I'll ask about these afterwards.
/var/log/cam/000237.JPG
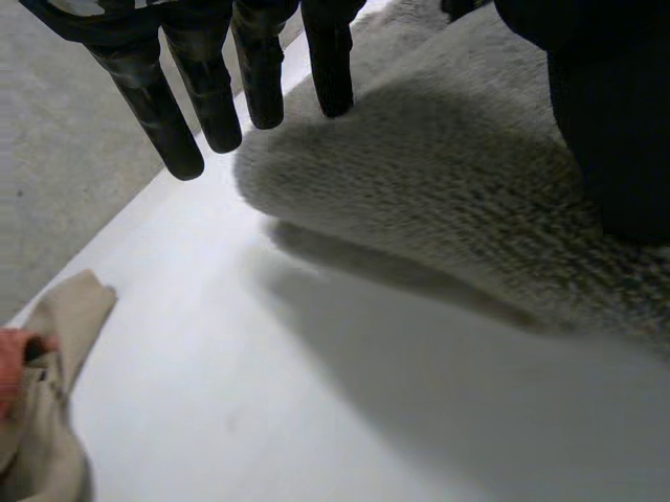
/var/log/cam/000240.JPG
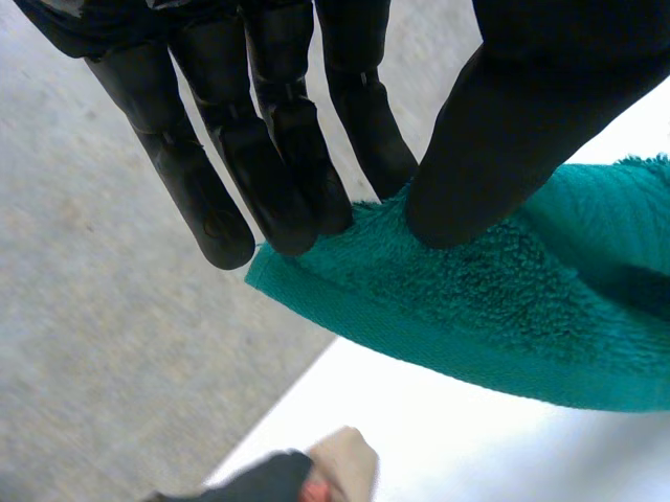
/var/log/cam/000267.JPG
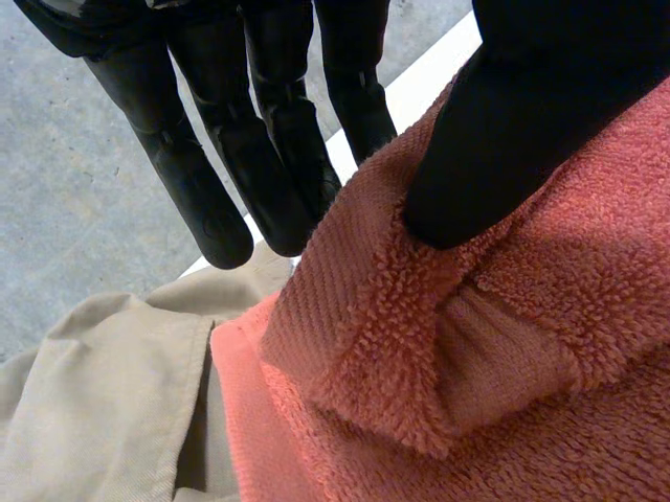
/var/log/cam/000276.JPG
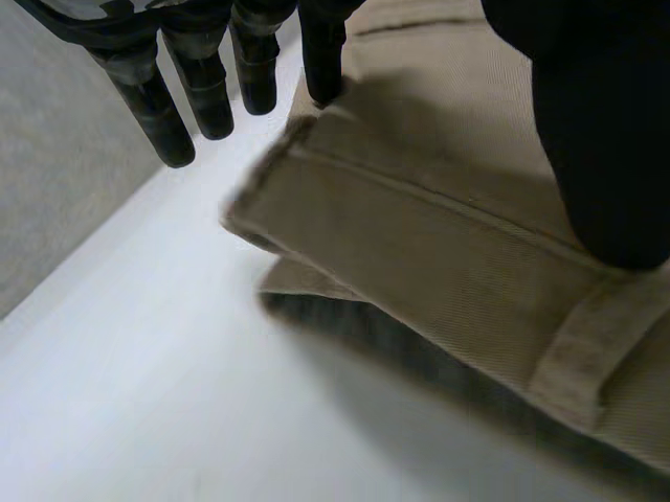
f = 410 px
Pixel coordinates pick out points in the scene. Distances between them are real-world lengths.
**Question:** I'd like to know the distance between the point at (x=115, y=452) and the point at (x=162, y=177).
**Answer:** approx 16.5 inches

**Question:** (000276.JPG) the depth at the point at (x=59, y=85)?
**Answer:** 20.3 inches or so.

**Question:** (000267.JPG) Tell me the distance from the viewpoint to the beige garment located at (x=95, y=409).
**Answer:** 7.4 inches from the camera.

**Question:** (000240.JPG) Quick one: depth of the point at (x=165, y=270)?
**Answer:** Its depth is about 23.5 inches.

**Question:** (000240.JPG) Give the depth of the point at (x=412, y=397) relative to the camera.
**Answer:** I'd say 15.3 inches.

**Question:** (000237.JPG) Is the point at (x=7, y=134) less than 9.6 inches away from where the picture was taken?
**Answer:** nope

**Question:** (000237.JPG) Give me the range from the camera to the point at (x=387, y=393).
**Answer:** I'd estimate 5.5 inches.

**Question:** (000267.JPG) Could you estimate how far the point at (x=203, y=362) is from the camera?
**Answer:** Somewhere near 7.1 inches.

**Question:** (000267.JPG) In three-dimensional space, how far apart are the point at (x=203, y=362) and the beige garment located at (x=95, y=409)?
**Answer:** Approximately 2.3 inches.

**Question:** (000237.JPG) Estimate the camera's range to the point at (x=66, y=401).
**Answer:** I'd say 10.0 inches.

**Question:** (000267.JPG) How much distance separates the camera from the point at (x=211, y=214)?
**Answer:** That's 4.8 inches.

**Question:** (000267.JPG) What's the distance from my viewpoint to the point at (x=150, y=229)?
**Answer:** It's 21.5 inches away.

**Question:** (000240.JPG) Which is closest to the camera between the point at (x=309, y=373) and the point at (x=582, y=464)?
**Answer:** Going with the point at (x=582, y=464).

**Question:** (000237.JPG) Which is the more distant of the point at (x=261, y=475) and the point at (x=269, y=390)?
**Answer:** The point at (x=269, y=390) is further.

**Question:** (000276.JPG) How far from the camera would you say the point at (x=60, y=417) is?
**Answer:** That's 10.0 inches.

